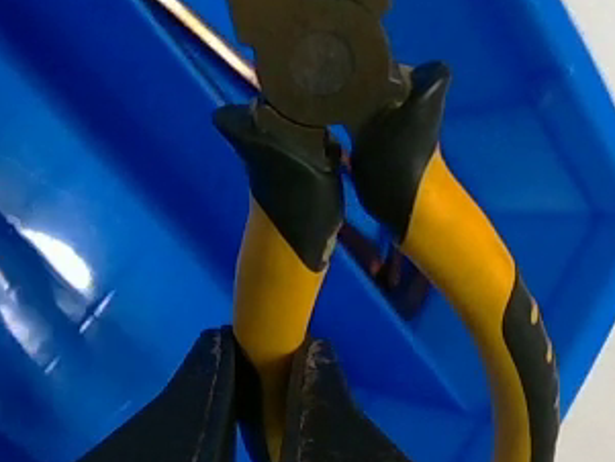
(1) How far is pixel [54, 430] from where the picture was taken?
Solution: Somewhere near 22.0 centimetres.
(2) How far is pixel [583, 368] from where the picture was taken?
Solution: Somewhere near 23.5 centimetres.
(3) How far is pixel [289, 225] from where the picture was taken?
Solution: Somewhere near 11.8 centimetres.
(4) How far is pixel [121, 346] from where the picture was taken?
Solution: Somewhere near 23.1 centimetres.
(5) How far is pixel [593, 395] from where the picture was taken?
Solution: Somewhere near 38.8 centimetres.
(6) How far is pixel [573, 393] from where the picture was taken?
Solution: Somewhere near 23.2 centimetres.
